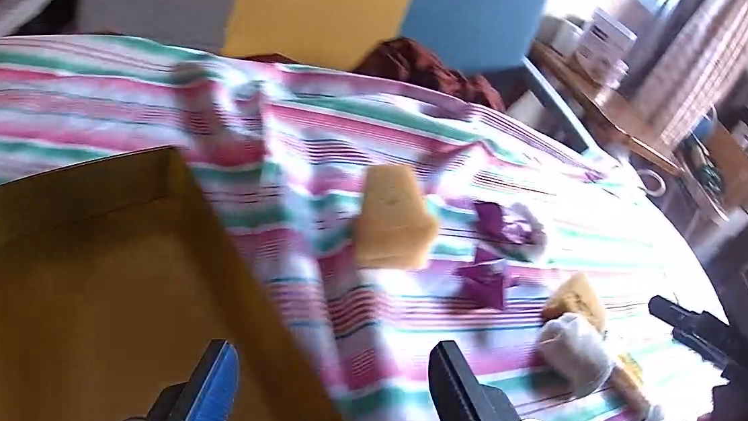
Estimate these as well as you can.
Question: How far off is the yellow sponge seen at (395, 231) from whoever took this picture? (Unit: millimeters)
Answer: ~275 millimeters

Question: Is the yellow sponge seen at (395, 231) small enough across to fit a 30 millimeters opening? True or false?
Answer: false

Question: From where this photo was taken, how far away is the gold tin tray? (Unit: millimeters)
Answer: ~239 millimeters

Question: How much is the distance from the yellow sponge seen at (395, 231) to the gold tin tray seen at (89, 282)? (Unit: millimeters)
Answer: ~209 millimeters

